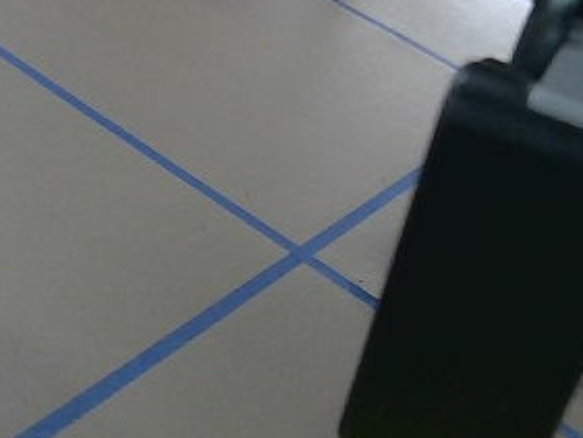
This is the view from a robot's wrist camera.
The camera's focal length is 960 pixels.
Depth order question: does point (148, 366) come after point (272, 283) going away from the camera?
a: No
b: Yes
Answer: a
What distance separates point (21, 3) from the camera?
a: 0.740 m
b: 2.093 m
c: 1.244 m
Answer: a
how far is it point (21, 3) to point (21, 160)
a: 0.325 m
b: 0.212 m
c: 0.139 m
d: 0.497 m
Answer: b
